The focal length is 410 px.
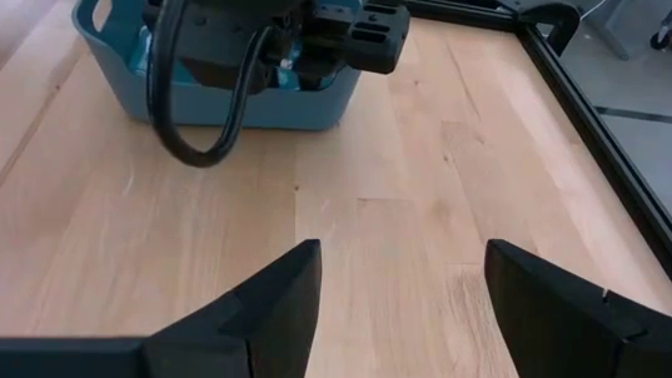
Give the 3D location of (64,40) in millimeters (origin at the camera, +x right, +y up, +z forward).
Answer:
(-243, 133, 375)

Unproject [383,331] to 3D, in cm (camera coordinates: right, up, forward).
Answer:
(2.9, -8.7, 24.7)

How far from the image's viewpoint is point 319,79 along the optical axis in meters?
0.30

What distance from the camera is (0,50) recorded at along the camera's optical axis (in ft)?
1.16

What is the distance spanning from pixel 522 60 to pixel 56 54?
500 mm

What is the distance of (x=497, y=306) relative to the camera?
96 mm

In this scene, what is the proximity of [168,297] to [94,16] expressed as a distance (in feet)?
0.79

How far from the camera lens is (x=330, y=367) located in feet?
0.75

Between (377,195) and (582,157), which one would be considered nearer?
(377,195)

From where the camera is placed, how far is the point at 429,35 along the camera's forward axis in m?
0.50

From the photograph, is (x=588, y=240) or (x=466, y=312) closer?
(x=466, y=312)

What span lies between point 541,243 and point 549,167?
0.322 ft

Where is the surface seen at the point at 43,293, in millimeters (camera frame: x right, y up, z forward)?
(-161, -58, 232)

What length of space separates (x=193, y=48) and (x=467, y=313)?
0.23m

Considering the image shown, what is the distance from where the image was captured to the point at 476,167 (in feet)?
1.17

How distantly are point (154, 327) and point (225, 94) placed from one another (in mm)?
162

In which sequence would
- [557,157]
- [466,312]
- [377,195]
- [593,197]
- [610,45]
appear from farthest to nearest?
[610,45], [557,157], [593,197], [377,195], [466,312]

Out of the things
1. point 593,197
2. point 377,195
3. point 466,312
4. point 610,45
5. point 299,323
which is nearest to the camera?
point 299,323

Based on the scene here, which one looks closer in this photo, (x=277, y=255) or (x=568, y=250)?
(x=277, y=255)

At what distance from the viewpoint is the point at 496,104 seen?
1.388ft

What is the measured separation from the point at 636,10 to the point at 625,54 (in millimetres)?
949

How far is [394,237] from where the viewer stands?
29.2 cm

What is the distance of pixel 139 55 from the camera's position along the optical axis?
0.35 metres
